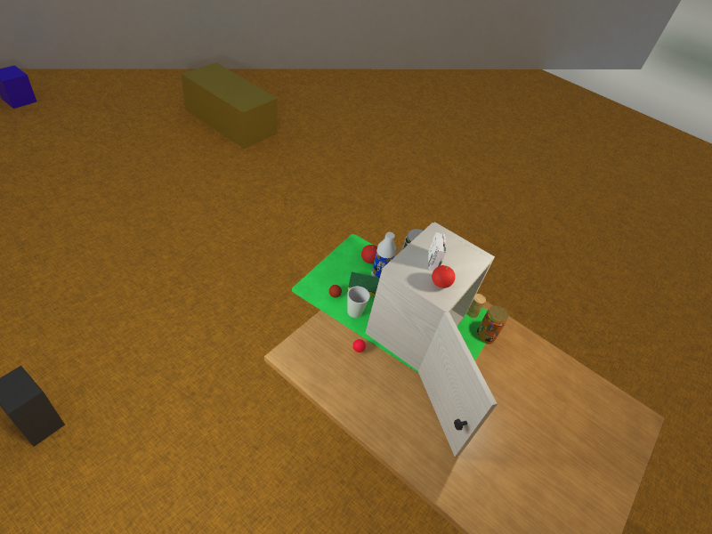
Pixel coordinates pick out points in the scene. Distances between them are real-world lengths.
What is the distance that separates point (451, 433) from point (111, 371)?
65.93 inches

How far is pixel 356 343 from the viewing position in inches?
57.20

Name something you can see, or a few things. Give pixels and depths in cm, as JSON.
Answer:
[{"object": "box", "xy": [437, 251], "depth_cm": 128.5}, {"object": "sponge", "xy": [364, 282], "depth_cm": 163.2}, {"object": "jar", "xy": [492, 324], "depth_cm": 149.6}, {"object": "cylinder", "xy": [476, 305], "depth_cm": 158.5}]

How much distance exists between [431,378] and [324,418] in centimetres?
100.5

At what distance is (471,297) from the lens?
1.533m

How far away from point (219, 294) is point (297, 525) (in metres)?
1.236

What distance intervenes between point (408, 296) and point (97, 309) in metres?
1.856

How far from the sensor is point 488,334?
5.023 ft

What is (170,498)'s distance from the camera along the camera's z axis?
6.276ft

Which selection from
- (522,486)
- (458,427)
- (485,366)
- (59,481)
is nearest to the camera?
(458,427)

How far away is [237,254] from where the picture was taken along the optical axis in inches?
111.95

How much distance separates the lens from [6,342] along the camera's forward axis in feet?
7.434

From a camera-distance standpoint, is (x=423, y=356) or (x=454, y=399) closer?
(x=454, y=399)

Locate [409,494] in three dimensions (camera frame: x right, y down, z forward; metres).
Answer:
(0.227, 0.959, 2.052)

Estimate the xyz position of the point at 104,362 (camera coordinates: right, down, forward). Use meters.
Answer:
(-1.170, 0.445, 2.265)

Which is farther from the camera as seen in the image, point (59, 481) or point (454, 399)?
point (59, 481)

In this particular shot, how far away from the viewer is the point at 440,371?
1309 millimetres

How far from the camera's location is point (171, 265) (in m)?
2.715
